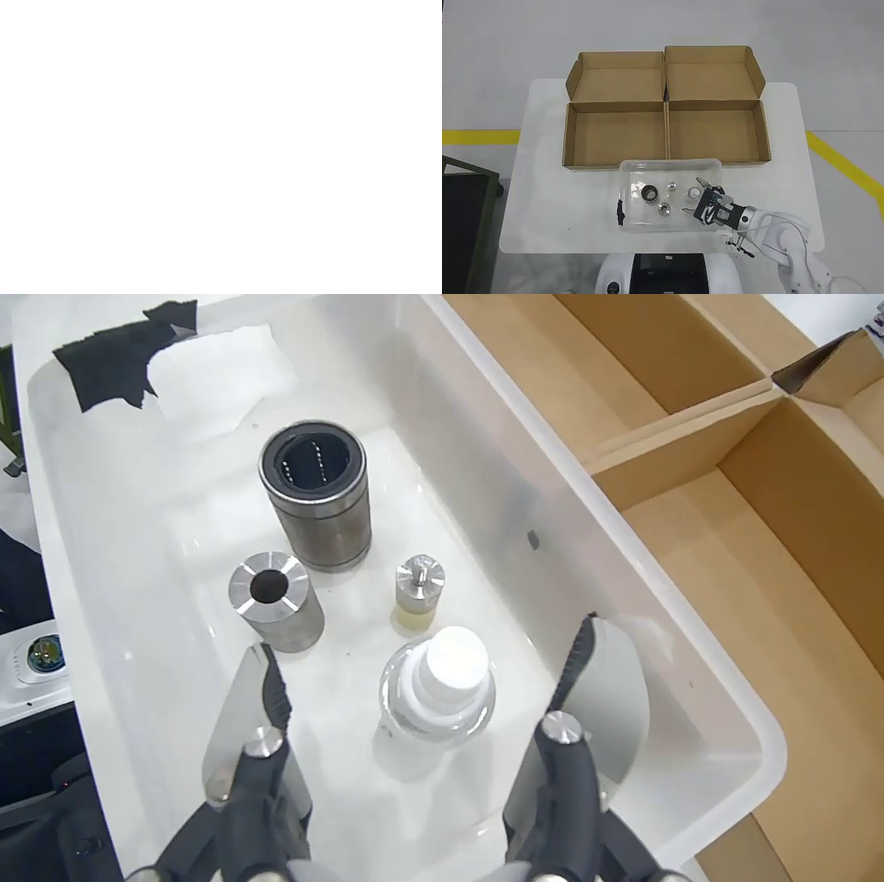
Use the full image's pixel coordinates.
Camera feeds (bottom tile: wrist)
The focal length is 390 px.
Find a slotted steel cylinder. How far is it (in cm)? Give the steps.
Position in the image: (275, 610)
Edge pixels: (251, 628), (307, 574)
Apparent size = sqrt((307 - 251)**2 + (628 - 574)**2) = 78 px
Real size ~ 3.5 cm
Distance from the camera = focal length * real size / apparent size = 390 * 3.5 / 78 = 17.5 cm
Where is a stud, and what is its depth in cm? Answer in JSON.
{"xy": [416, 590], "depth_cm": 19.3}
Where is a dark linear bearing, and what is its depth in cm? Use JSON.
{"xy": [314, 493], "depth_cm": 17.8}
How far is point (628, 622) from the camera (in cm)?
16.2
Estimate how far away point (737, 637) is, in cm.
24.3
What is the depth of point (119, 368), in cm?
16.6
